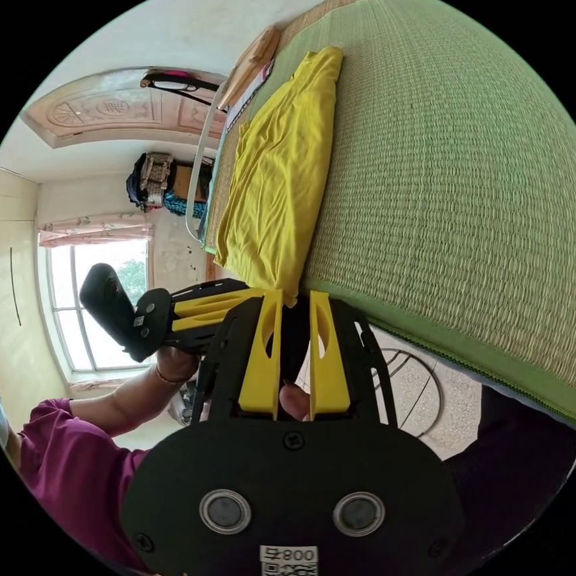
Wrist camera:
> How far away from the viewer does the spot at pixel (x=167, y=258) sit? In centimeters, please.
258.2
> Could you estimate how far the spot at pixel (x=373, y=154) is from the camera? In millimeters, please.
157
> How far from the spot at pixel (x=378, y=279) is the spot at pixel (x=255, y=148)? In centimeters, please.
38.0
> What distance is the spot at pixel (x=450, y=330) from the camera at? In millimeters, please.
100
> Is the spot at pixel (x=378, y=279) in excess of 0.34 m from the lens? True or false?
false
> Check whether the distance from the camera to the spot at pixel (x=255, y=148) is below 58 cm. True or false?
true
